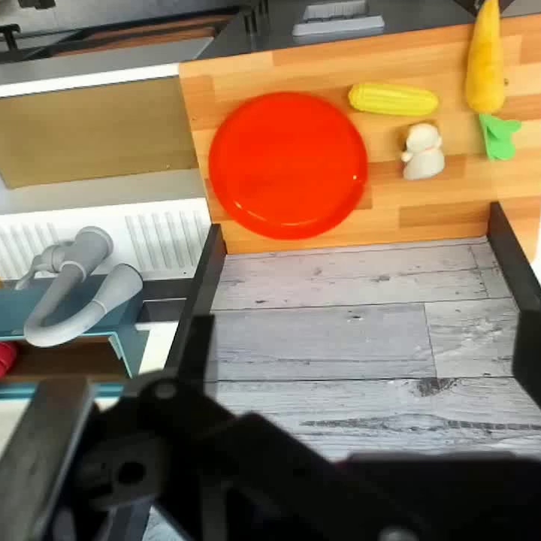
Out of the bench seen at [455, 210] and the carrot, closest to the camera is the carrot.
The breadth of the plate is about 184 mm.
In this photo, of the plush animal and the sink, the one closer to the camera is the plush animal.
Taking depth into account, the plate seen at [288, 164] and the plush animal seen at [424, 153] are 156 mm apart.
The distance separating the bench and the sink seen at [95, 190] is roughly 468 mm.
